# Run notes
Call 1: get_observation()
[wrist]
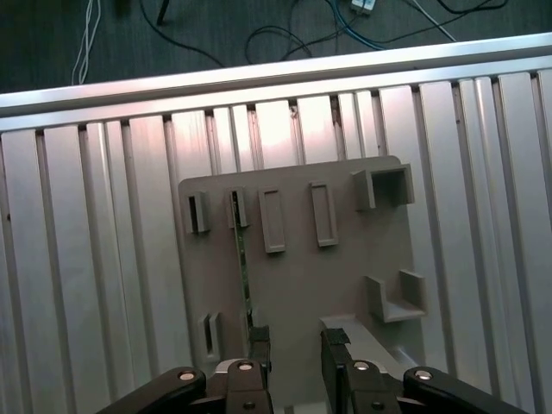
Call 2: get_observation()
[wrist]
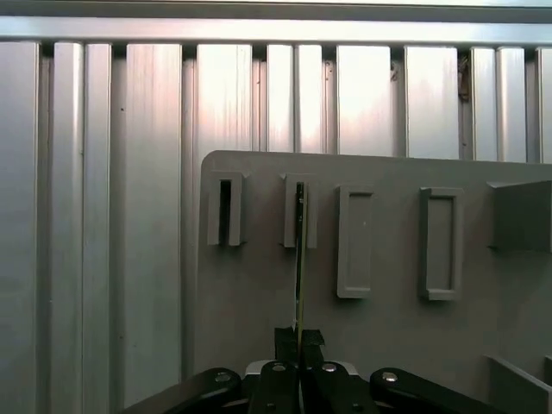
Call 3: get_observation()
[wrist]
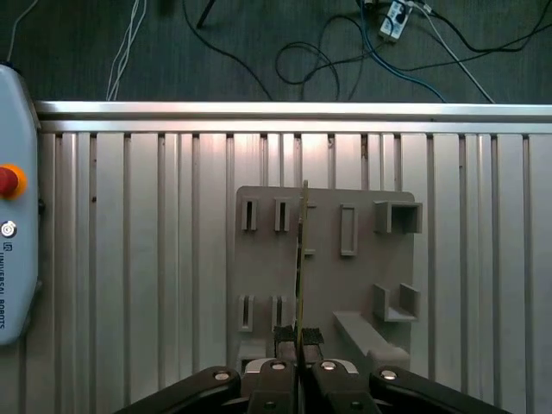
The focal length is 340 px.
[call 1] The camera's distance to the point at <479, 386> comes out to 321 mm.
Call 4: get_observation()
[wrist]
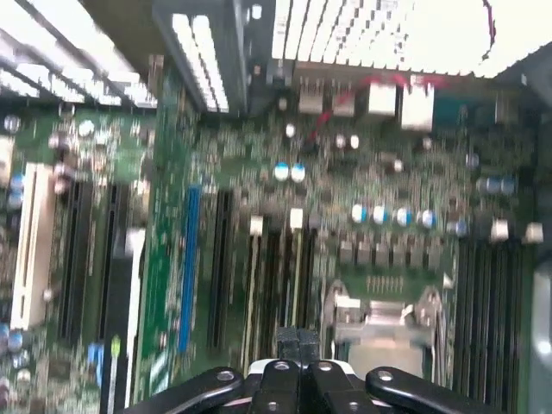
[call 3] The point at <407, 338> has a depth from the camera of 395 mm.
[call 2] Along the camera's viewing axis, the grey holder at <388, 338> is 184 mm out.
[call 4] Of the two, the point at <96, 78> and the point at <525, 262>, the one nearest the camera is the point at <96, 78>.
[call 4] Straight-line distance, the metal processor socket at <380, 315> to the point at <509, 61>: 142 mm.
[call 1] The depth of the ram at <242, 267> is 303 mm.
